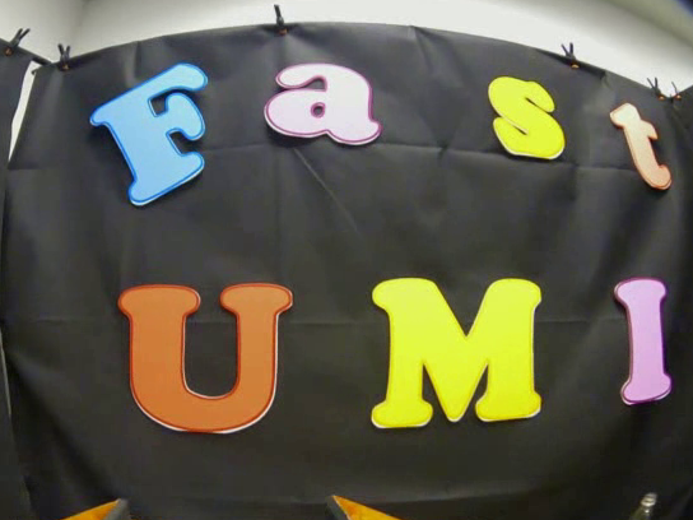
depth at the point at (415, 435) (m) = 0.650
farther object (the point at (311, 68) | the point at (91, 404)) = point at (311, 68)
depth at the point at (294, 244) (m) = 0.713
3D dist the point at (311, 68) to the point at (566, 252) (m) = 0.659
range to the point at (533, 426) (m) = 0.661
camera depth of the point at (73, 481) (m) = 0.543
range to the point at (566, 252) (m) = 0.748
distance from the point at (533, 426) to the point at (73, 481) (m) = 0.916
